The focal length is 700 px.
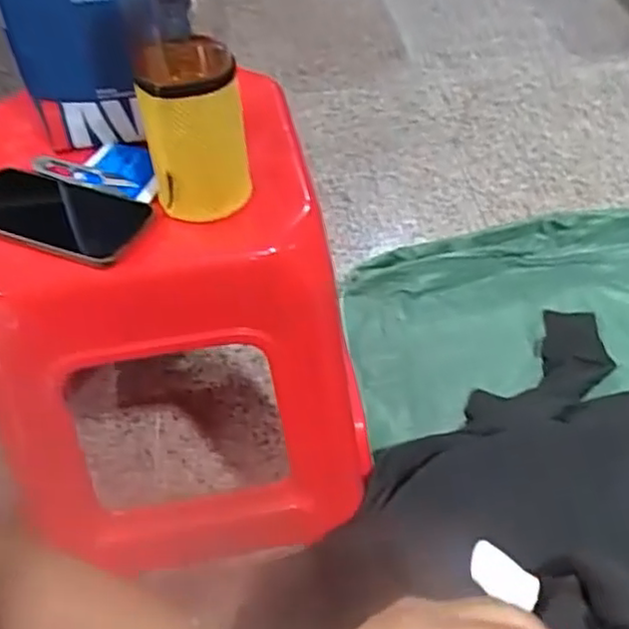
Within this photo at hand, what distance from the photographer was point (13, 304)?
0.54 meters

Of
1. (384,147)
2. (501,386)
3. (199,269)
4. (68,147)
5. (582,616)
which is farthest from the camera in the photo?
(384,147)

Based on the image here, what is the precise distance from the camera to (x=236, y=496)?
74.2 cm

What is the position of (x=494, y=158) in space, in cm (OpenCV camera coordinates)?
(35.5, -30.6, 138.7)

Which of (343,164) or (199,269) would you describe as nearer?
(199,269)

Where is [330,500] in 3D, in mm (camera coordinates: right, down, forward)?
(17, 201, 756)

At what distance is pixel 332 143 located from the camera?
4.760 feet

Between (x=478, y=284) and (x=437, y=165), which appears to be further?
(x=437, y=165)

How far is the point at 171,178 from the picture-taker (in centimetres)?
54.1

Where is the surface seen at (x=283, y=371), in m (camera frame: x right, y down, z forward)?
(-0.027, 0.050, 0.620)

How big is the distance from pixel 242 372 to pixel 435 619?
76.7cm

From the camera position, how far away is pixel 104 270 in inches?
21.01

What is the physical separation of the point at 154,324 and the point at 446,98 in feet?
3.75

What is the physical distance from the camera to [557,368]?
1051 mm

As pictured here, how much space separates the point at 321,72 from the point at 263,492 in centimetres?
115.3

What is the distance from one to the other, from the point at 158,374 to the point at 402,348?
1.208 feet

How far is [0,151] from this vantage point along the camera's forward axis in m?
0.63

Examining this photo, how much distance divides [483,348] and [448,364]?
65mm

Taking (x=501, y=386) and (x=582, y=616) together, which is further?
(x=501, y=386)

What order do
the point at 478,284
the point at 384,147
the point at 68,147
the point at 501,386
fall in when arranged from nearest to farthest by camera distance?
the point at 68,147, the point at 501,386, the point at 478,284, the point at 384,147

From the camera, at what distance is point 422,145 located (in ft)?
4.62

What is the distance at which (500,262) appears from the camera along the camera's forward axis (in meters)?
1.16

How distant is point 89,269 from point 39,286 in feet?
0.13
